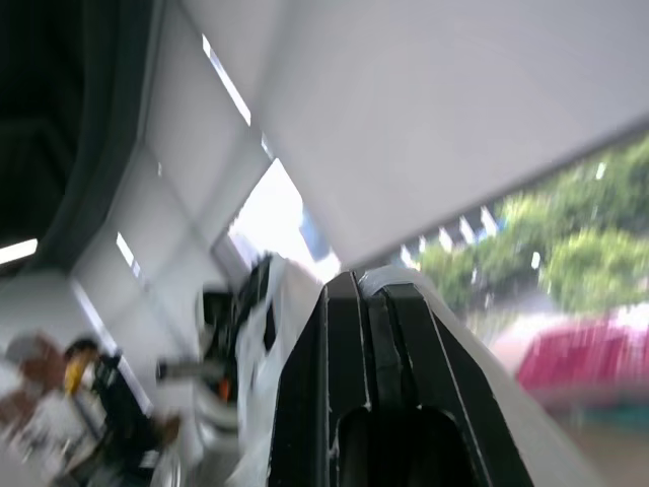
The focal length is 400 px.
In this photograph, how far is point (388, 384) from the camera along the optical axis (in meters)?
0.062

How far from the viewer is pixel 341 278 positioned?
0.291 ft

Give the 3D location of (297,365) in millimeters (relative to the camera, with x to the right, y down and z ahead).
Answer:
(-4, 21, 66)

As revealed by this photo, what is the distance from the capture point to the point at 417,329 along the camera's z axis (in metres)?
0.070

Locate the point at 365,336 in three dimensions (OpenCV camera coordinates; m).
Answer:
(0.008, 0.017, 0.070)

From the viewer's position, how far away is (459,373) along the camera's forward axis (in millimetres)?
64

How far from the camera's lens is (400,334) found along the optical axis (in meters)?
0.070

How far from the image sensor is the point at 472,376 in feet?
0.208

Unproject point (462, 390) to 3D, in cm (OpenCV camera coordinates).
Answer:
(2.2, 2.3, 6.1)

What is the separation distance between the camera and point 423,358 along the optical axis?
0.065 meters

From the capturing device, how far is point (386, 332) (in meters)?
0.071

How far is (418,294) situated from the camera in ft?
0.264
